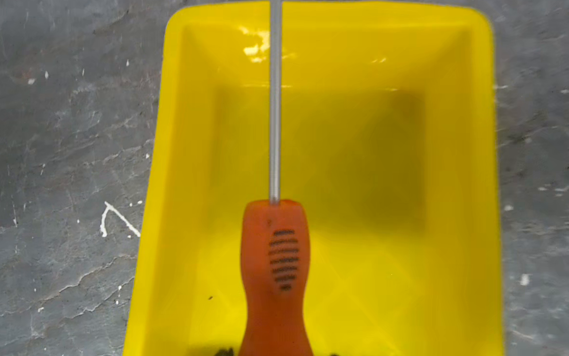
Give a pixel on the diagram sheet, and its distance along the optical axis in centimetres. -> No diagram sheet in view, so I can't say.
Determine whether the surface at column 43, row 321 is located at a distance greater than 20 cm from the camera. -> Yes
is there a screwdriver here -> Yes
